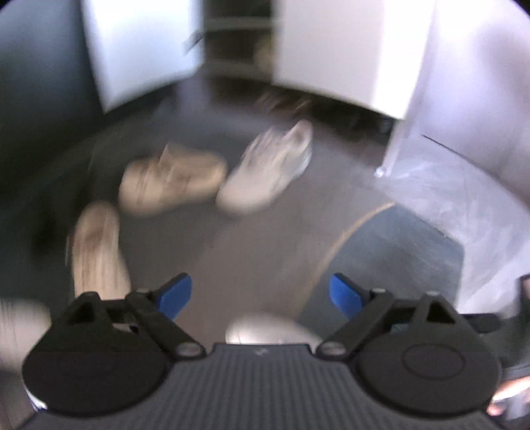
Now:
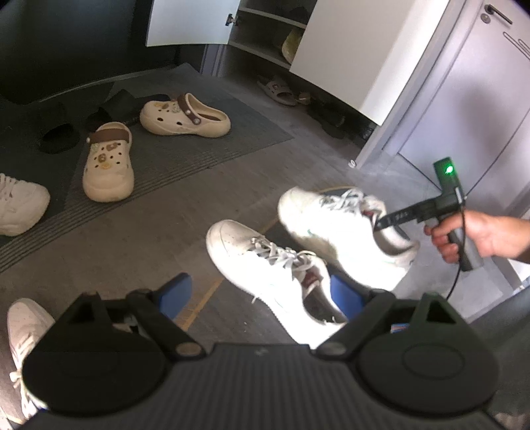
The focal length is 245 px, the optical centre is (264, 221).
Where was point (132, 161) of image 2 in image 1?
[126, 255]
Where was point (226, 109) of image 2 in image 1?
[219, 146]
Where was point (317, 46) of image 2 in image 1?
[297, 42]
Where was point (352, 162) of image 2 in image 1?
[379, 170]
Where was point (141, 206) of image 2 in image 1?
hidden
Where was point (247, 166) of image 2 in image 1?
[259, 223]
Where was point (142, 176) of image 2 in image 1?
[139, 274]
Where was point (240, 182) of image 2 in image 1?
[254, 250]
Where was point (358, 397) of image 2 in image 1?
on the gripper
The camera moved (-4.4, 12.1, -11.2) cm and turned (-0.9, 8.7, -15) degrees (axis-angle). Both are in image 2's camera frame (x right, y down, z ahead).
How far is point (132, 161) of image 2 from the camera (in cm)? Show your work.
In image 1: (126, 255)
Lens distortion: too large to triangulate
Depth by eye: about 49.5 cm
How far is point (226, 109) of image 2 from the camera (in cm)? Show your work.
In image 1: (219, 146)
Lens distortion: too large to triangulate
Depth by eye: about 76.5 cm
